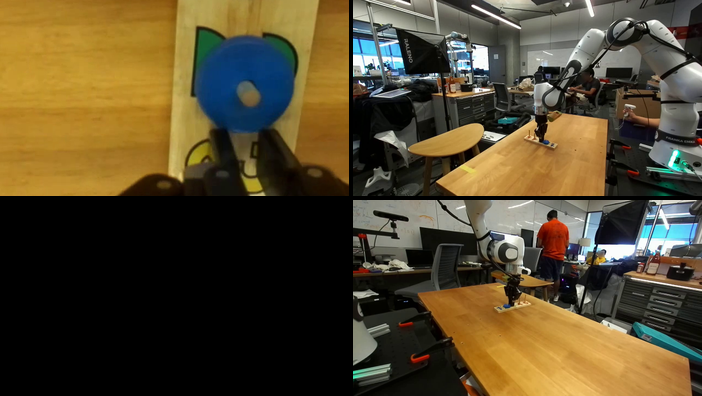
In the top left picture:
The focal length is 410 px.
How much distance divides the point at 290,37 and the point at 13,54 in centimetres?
11.8

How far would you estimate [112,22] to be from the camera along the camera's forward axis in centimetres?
17.2

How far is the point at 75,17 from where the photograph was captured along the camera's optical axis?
171 millimetres

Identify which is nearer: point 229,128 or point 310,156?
point 229,128

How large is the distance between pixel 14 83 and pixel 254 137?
4.26 inches

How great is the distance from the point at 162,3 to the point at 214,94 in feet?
0.14

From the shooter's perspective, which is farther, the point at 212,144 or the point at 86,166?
the point at 86,166

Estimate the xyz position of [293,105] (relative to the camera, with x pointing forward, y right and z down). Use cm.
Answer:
(18.1, 5.3, 0.3)

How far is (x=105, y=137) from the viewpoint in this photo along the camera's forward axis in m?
0.19

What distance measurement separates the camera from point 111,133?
186 mm

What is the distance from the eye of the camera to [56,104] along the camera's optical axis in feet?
0.60

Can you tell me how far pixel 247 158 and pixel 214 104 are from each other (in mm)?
35

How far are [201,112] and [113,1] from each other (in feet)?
0.20

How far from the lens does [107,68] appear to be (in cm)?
17.7

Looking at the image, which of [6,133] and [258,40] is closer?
[258,40]

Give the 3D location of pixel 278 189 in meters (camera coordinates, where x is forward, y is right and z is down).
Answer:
(0.149, 0.038, 0.034)

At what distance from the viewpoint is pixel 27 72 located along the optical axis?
6.99 inches

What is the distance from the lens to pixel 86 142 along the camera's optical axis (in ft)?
0.61

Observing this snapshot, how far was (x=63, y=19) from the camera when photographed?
171 millimetres

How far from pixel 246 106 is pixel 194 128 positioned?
0.03 metres

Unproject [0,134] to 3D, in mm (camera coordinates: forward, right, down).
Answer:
(186, -79, 17)
